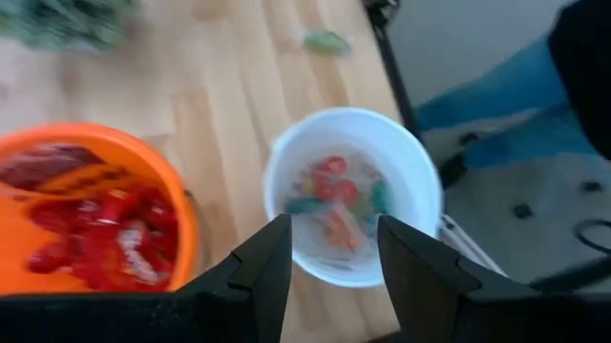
[request] If someone said the camera shows the plant at <55, 25> on the gripper's right, would you agree or disagree? Format: JSON
[reply] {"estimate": "disagree"}
[request] For someone facing the lens head-on, which arm, left or right, would have to reach across their body to touch the orange plastic pumpkin bucket at <126, 153>? Format: JSON
[reply] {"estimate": "left"}
[request] If the gripper slid straight sideways into the plant at <55, 25>, which side of the plant at <55, 25>, as the camera sees it, would not take the hit, left or right? Format: JSON
[reply] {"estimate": "left"}
